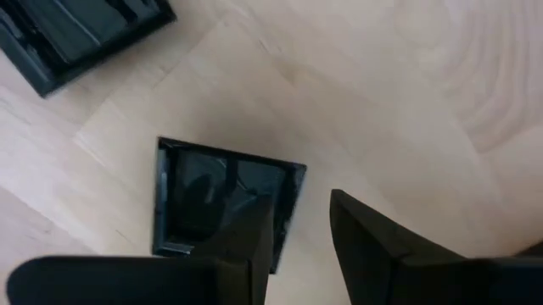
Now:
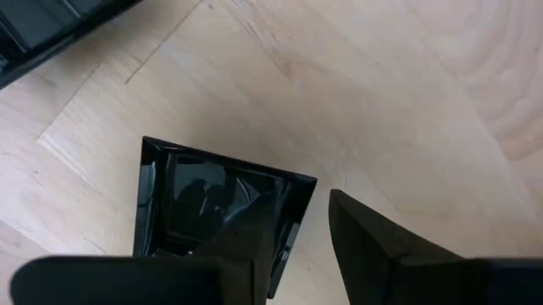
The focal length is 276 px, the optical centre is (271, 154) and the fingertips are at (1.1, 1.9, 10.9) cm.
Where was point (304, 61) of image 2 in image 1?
[301, 67]
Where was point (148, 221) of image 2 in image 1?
[163, 211]
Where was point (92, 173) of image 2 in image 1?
[118, 166]
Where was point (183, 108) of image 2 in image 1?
[200, 109]
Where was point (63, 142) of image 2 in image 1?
[93, 140]
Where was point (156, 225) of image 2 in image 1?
[170, 215]
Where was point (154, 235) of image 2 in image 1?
[169, 223]
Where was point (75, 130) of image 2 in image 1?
[104, 129]
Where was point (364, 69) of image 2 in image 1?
[352, 73]
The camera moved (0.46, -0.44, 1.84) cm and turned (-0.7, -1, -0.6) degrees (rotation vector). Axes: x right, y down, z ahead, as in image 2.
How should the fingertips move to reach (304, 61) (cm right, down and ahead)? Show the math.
In image 1: (301, 67)
Lens distortion: small
Corrected for the turn = (301, 67) rotated by (0.7, 1, 0.6) degrees = (307, 63)
Disparity in x = 307 − 304 = 3 px, too small to triangulate
Depth by eye ≈ 10.3 cm
Right of the camera = (x − centre x) × depth / focal length = (304 − 271) × 10.3 / 276 = 1.2 cm
Down from the camera = (y − centre y) × depth / focal length = (61 − 154) × 10.3 / 276 = -3.5 cm
Offset = (right, down, depth) − fingertips = (1.2, -3.5, 10.3) − (1.1, 1.9, 10.9) = (0.1, -5.4, -0.6) cm
Between the fingers? no
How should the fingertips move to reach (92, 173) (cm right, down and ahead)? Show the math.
In image 1: (118, 166)
Lens distortion: small
Corrected for the turn = (118, 166) rotated by (0.7, 1, 0.6) degrees = (124, 161)
Disparity in x = 124 − 92 = 32 px
Pixels from centre = 124 − 271 = -147 px
Depth = (focal length × move right − pixels from centre × move ahead) / disparity = (276 × 0.46 − (-147) × 1.84) / 32 = (126.96 − (-270.48)) / 32 = 397.44 / 32 = 12.4 cm
Right of the camera = (x − centre x) × depth / focal length = (92 − 271) × 12.4 / 276 = -8.0 cm
Down from the camera = (y − centre y) × depth / focal length = (173 − 154) × 12.4 / 276 = 0.9 cm
Offset = (right, down, depth) − fingertips = (-8.0, 0.9, 12.4) − (1.1, 1.9, 10.9) = (-9.1, -1.0, 1.5) cm
Between the fingers? no
